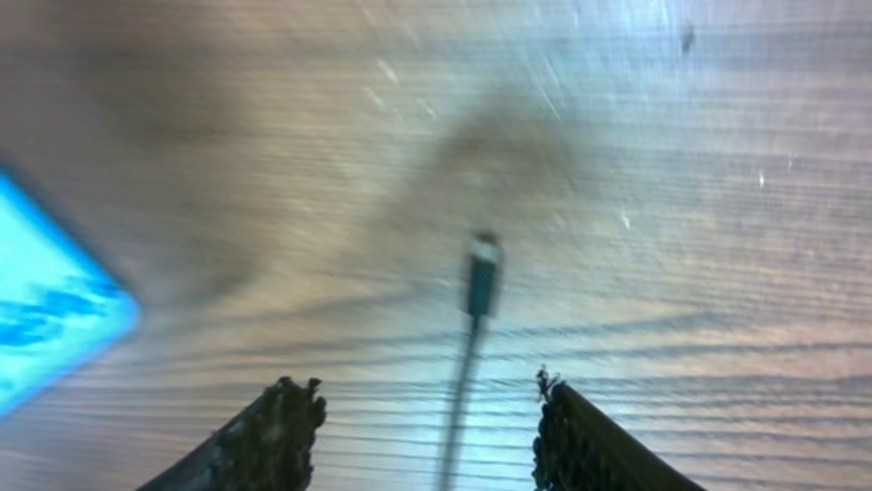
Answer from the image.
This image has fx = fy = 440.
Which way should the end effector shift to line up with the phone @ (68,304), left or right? It's left for the phone @ (68,304).
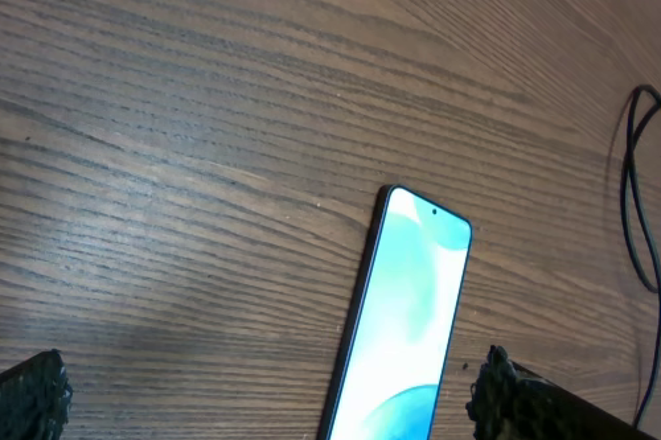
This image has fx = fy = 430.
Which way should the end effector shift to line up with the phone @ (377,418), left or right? It's right for the phone @ (377,418).
